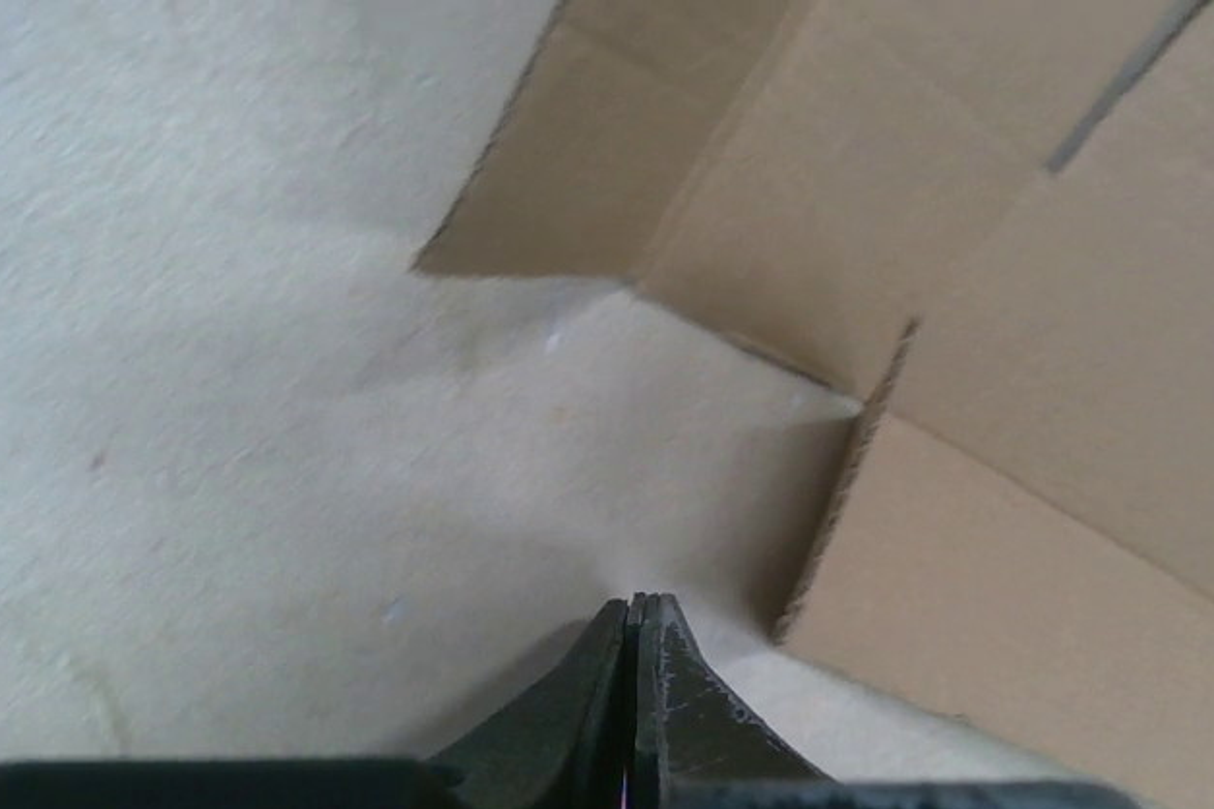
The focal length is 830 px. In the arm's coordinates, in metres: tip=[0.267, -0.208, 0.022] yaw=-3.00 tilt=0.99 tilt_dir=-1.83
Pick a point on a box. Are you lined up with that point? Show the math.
Box: at (1149, 566)
Where the gripper would land, going straight down: (612, 600)
Gap right in the image ≈ 0.156 m
Gap up in the image ≈ 0.002 m
Image right, in the arm's axes = (cos(yaw), sin(yaw)) = (cos(-3.00), sin(-3.00)) = (-0.990, -0.141)
Image up, in the arm's axes = (-sin(yaw), cos(yaw)) = (0.141, -0.990)
Move = gap right · image right + gap up · image up = 0.156 · (-0.990, -0.141) + 0.002 · (0.141, -0.990) = (-0.154, -0.024) m
Target = tip + move = (0.267, -0.208) + (-0.154, -0.024) = (0.113, -0.232) m
Length of the move = √((-0.154)² + (-0.024)²) = 0.156 m
Lined up (within 0.02 m)? 0.156 ≥ 0.02, so no
